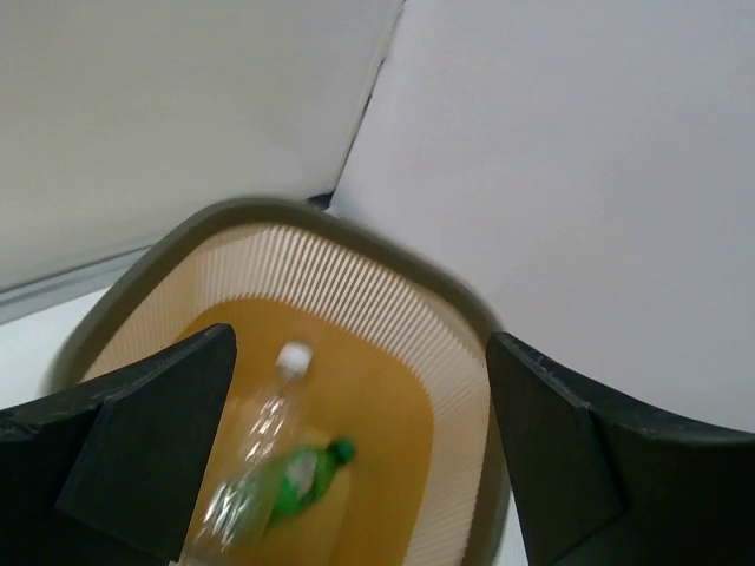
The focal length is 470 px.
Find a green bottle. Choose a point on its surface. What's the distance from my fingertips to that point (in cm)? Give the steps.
Where the fingertips would meet: at (358, 339), depth ~ 14.9 cm
Green bottle: at (313, 466), depth ~ 47.2 cm
Forward = object depth - fingertip depth = 47.2 - 14.9 = 32.3 cm
Right of the fingertips ~ -6.0 cm
Down from the fingertips ~ 16.6 cm
Total distance = sqrt(forward**2 + right**2 + down**2) = sqrt(32.3**2 + (-6.0)**2 + 16.6**2) = 36.8 cm
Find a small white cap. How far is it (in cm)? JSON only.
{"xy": [295, 359], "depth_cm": 44.7}
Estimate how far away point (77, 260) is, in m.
0.580
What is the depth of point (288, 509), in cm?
43.9
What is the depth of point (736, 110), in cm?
41.2
